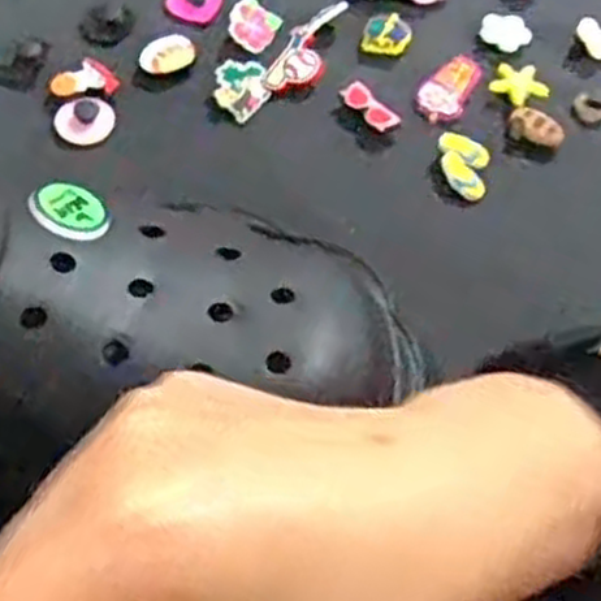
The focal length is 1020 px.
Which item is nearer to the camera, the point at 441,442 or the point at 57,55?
the point at 441,442

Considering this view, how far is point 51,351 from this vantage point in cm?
31.0

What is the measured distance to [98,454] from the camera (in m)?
0.22

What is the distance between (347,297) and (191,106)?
0.556 ft

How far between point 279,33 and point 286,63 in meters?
0.02

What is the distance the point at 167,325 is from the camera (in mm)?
315

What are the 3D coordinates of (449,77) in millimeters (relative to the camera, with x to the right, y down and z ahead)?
(69, -103, 470)

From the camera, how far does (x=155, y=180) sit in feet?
1.48

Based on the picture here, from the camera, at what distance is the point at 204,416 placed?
9.18 inches

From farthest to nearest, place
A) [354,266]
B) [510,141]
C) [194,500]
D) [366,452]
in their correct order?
1. [510,141]
2. [354,266]
3. [366,452]
4. [194,500]

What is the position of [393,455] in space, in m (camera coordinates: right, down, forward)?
(0.020, 0.033, 0.233)

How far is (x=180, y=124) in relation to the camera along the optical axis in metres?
0.46

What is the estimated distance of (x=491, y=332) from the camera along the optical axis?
0.47 meters

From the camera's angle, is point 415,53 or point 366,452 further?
point 415,53

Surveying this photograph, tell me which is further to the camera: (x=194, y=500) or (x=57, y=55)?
(x=57, y=55)

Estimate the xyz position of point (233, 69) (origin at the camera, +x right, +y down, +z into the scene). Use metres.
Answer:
(-0.031, -0.107, 0.464)

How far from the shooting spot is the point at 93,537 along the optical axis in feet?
0.67

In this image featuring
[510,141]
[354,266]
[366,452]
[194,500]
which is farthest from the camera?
[510,141]

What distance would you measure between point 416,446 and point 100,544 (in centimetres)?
7.3

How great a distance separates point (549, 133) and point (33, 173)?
0.750ft

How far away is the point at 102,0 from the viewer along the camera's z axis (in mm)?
498

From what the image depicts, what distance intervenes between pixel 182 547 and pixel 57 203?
0.503ft

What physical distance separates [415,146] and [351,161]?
0.03 m
